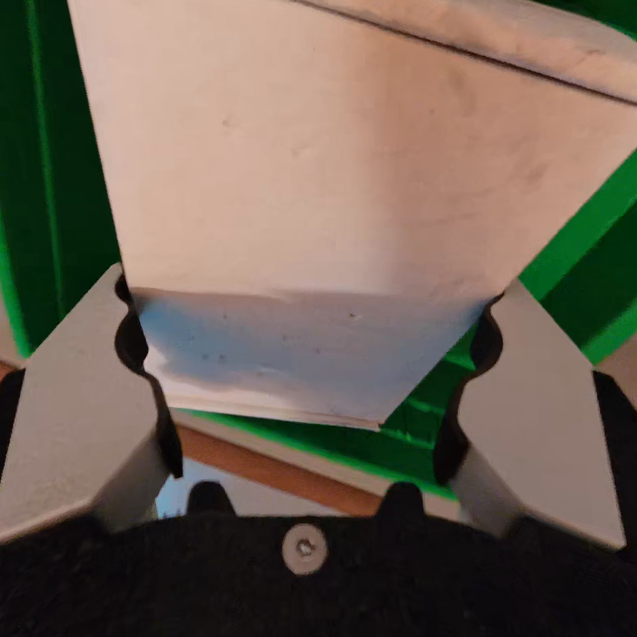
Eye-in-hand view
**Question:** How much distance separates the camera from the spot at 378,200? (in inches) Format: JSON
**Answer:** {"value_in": 3.3}

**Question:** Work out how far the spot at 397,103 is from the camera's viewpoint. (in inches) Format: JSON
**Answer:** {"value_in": 2.6}

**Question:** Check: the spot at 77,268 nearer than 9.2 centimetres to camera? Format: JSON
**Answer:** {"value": false}

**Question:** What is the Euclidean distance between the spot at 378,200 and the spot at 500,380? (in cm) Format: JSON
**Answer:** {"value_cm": 4.7}

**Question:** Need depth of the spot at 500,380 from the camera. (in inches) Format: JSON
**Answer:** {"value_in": 3.3}

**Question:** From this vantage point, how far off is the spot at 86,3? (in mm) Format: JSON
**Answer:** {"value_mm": 56}

